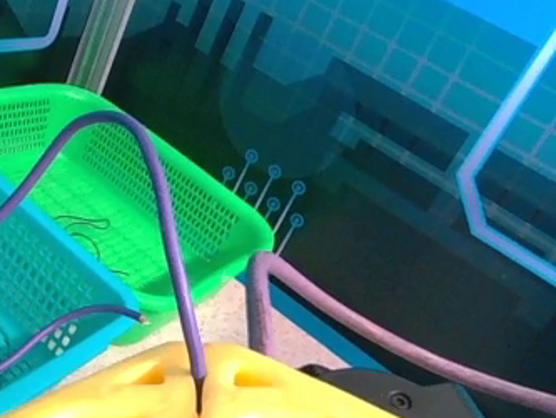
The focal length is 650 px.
Prompt: distance the spot at pixel [453, 69] and the spot at pixel [298, 131]
[cm] Digits only.
Response: 19.6

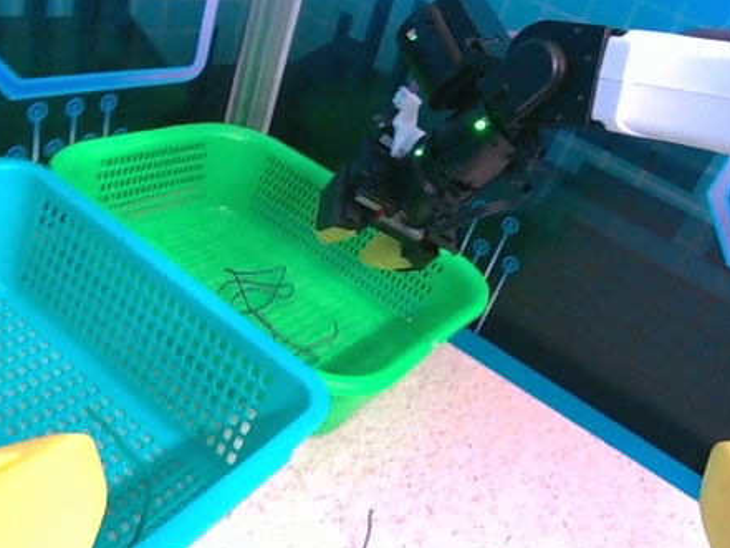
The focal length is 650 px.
Prompt: distance the spot at pixel [131, 495] and the spot at pixel [725, 43]
[cm] Digits only.
Response: 44.1

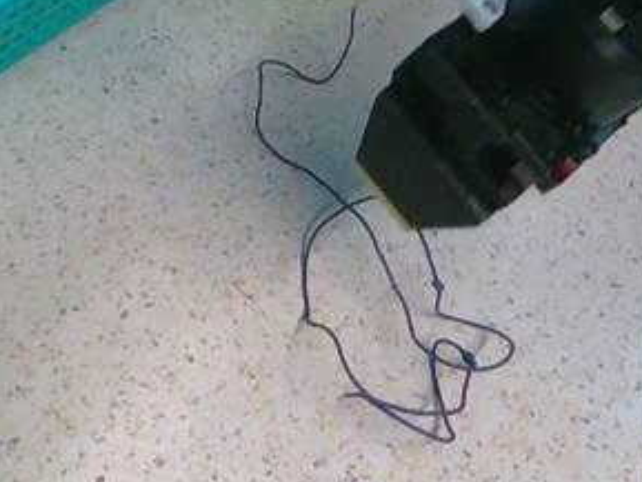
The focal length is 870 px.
Prompt: distance the spot at pixel [1, 227] and the spot at pixel [514, 232]
[cm] Digits only.
Response: 25.3

